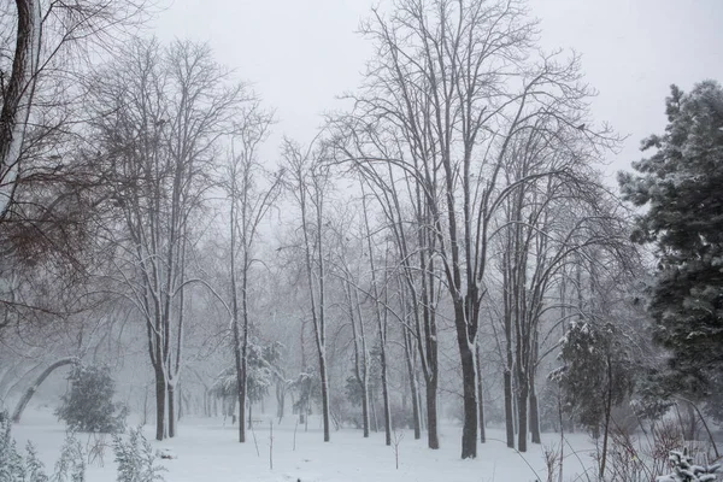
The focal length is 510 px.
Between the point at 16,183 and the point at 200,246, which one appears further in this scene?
the point at 200,246

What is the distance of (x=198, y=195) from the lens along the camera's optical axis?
16.0 m

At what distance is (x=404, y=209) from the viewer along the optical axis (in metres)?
22.0

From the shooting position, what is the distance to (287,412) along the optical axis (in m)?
57.6

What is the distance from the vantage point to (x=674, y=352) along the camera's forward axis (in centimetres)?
1026

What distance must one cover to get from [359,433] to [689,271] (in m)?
19.4

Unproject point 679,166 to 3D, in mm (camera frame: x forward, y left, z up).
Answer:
(9633, -5997, 1400)

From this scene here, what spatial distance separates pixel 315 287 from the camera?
3144cm

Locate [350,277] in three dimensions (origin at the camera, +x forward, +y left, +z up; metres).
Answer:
(19.70, 0.44, -1.42)

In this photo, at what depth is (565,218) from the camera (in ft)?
51.1

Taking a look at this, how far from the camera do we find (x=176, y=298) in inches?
843

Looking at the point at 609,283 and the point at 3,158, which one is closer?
the point at 3,158

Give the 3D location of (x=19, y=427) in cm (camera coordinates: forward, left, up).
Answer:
(2216, 1484, -809)

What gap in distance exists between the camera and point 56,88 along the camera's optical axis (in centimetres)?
550

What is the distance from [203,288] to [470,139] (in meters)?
21.3

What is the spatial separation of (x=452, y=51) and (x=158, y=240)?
414 inches

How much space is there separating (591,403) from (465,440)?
271 inches

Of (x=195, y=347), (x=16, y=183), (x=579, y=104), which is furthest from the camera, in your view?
(x=195, y=347)

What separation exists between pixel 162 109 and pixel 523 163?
11275mm

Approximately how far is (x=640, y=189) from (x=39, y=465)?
1064 cm

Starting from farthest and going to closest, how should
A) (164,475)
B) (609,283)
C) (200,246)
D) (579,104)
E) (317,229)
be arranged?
(200,246)
(317,229)
(609,283)
(579,104)
(164,475)

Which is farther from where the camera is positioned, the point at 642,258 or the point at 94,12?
the point at 642,258

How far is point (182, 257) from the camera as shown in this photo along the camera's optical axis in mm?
16812
